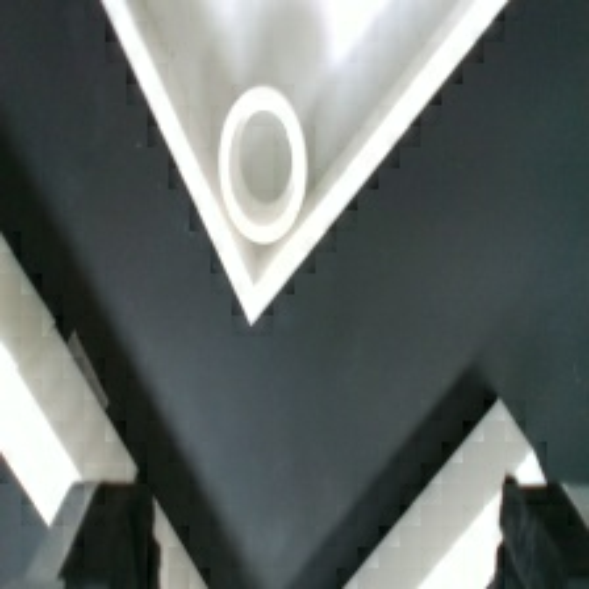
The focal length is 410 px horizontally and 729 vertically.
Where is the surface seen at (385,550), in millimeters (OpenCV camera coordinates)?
(42, 72, 203)

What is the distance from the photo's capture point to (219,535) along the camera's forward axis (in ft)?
0.690

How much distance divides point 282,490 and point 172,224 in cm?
9.0

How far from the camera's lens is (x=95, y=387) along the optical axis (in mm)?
194

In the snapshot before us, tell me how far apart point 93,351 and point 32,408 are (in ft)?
0.096

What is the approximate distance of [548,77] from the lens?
0.181 m

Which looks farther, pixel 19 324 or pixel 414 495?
pixel 414 495

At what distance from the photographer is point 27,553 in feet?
0.680

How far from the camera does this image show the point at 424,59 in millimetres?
158

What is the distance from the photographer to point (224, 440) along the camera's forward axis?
0.202 m

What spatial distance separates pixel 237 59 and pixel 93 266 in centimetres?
8.3

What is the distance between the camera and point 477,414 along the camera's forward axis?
0.205m

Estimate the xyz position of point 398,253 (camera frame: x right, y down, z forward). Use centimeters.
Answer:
(4.6, -0.9, 19.0)

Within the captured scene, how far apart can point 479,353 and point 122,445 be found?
0.173 metres

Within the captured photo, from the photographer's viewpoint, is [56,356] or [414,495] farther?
[414,495]

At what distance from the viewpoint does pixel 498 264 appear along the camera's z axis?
0.193 metres

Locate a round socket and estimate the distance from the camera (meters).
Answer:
(261, 153), 0.179 meters

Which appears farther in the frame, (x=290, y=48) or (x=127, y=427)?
(x=127, y=427)
